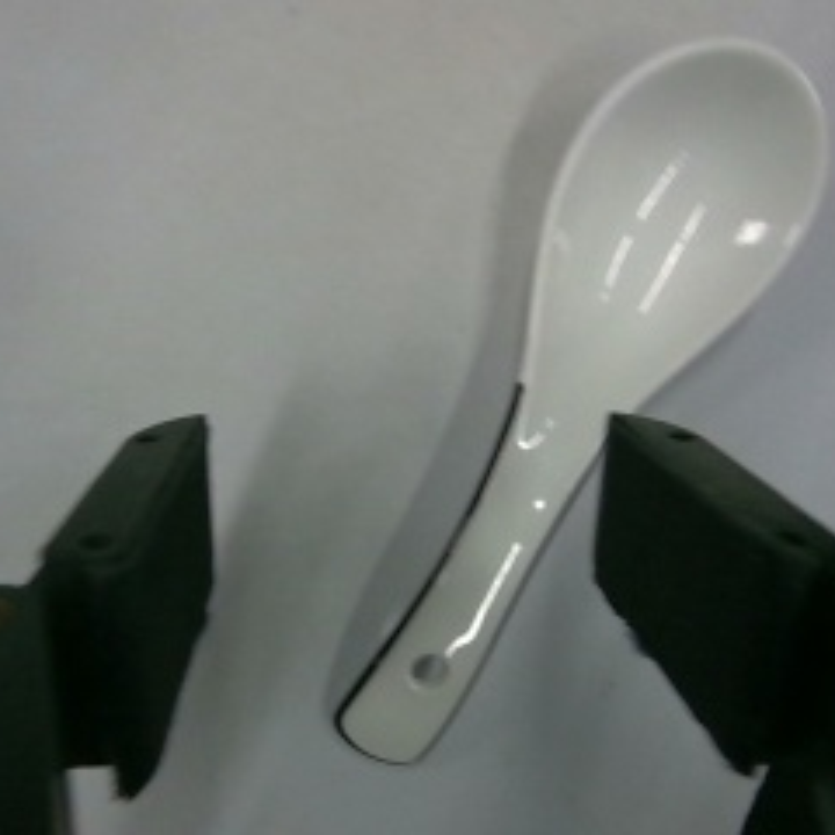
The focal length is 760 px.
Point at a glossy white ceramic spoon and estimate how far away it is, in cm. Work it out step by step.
Pixel: (690, 182)
Endpoints: (354, 742), (770, 50)
Apparent size = sqrt((770 - 354)^2 + (742 - 50)^2) = 807 px
True size: about 14.8 cm
Distance from the camera = focal length * true size / apparent size = 760 * 14.8 / 807 = 13.9 cm
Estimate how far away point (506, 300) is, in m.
0.140
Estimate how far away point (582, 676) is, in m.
0.138
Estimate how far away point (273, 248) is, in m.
0.137
